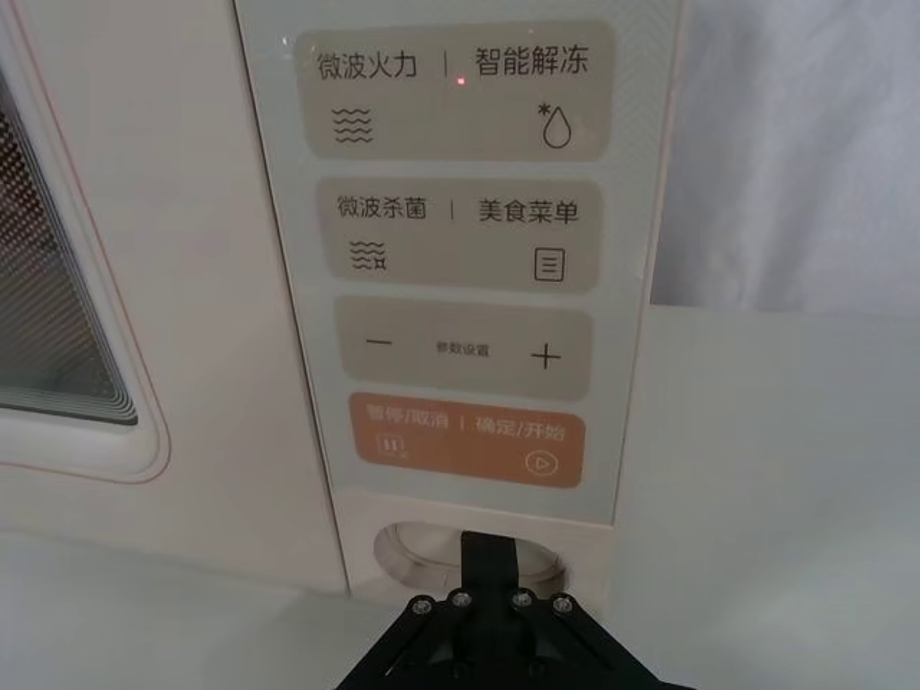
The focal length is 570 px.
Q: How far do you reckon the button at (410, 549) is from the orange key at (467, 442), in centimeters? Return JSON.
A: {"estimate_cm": 4.8}
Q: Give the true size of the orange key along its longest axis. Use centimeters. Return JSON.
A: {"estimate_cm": 5.8}
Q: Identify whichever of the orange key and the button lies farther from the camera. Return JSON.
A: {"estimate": "button"}
